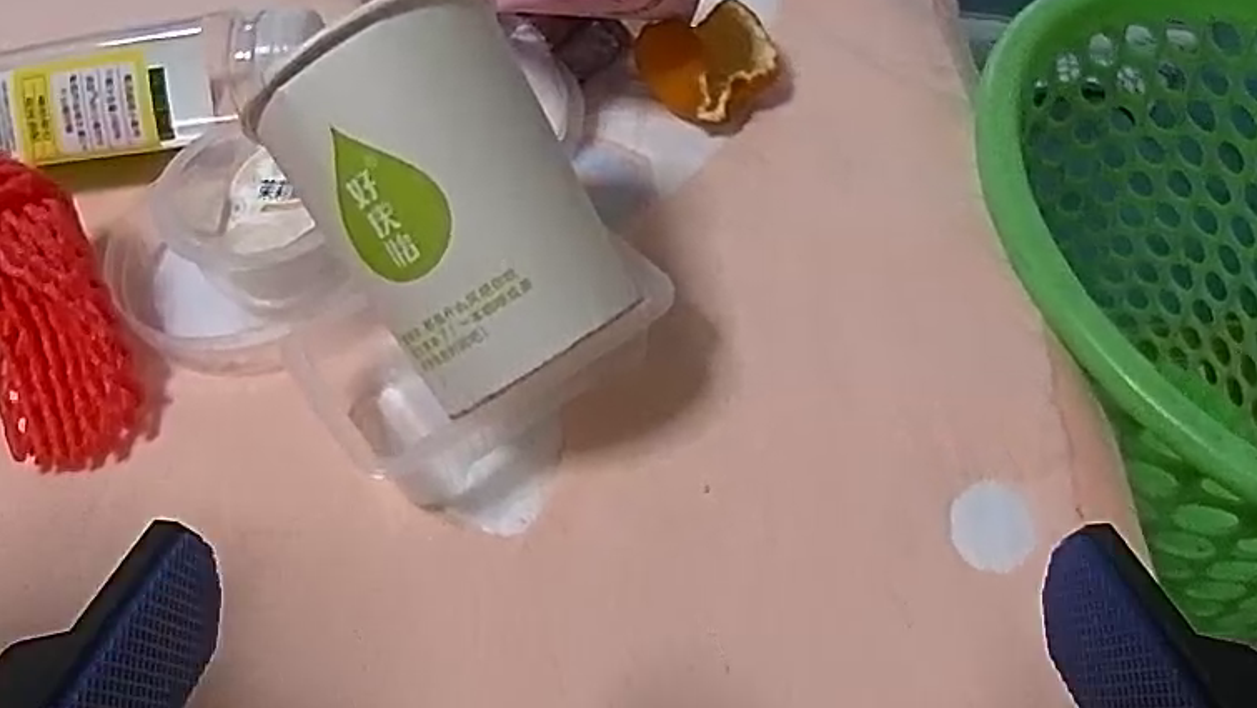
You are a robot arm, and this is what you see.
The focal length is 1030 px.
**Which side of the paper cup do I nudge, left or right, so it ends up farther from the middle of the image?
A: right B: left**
A: right

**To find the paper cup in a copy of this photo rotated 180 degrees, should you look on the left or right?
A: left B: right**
B: right

